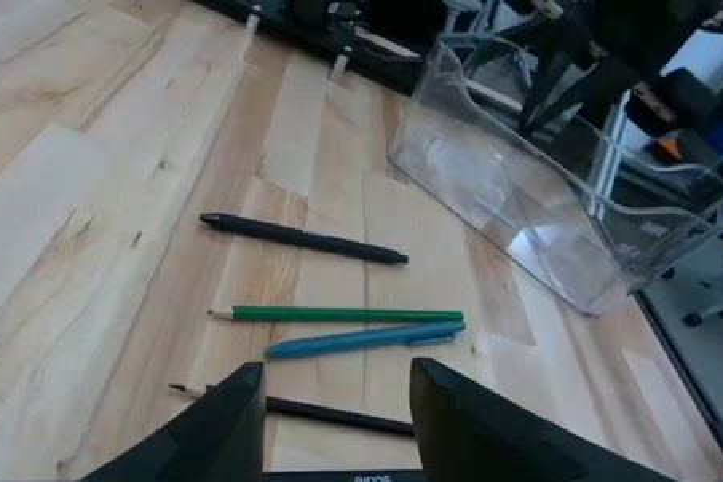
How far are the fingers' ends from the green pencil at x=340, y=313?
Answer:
around 192 mm
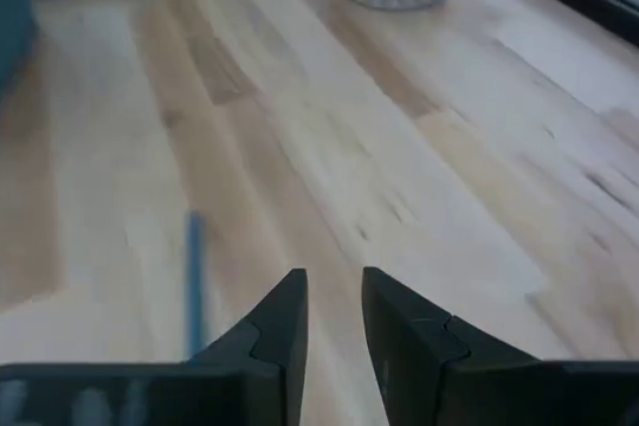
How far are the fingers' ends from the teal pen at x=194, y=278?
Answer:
around 152 mm
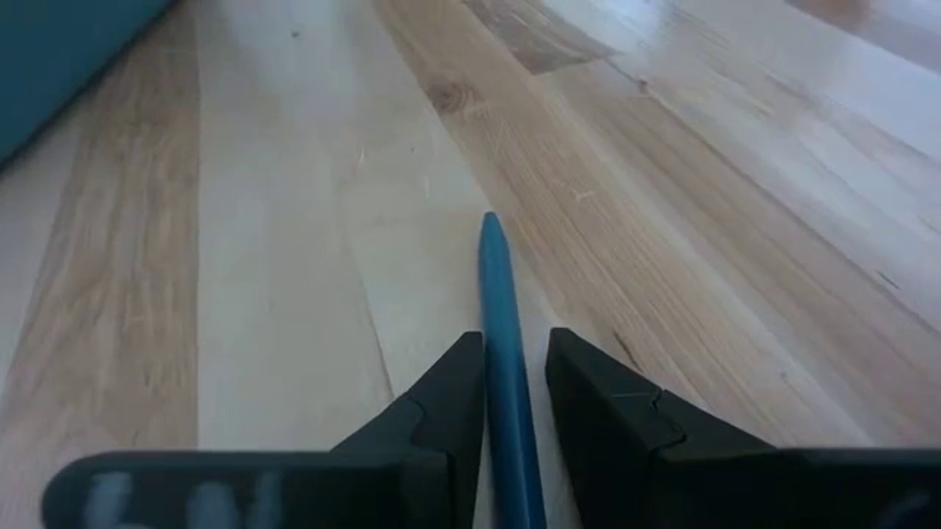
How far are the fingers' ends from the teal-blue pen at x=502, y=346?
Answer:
around 31 mm
